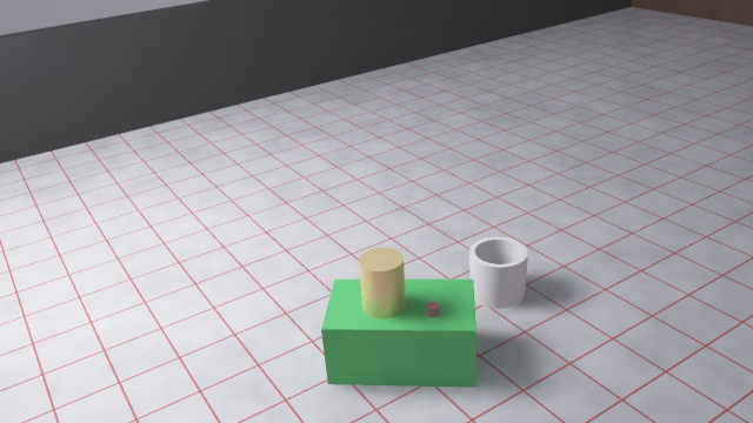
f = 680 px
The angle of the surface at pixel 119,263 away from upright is 90 degrees.
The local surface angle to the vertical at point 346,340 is 0 degrees.
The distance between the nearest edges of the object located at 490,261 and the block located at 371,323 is 3.7 cm.
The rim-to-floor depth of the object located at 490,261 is 3.8 cm.
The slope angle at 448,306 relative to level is 0 degrees.
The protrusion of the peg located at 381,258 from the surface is 4.3 cm.
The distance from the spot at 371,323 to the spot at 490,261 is 17.0 cm.
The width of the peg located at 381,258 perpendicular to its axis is 3.4 cm.
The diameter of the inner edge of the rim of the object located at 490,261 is 4.2 cm.
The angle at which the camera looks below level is 28 degrees.
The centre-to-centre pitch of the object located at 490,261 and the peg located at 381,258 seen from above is 13.3 cm.
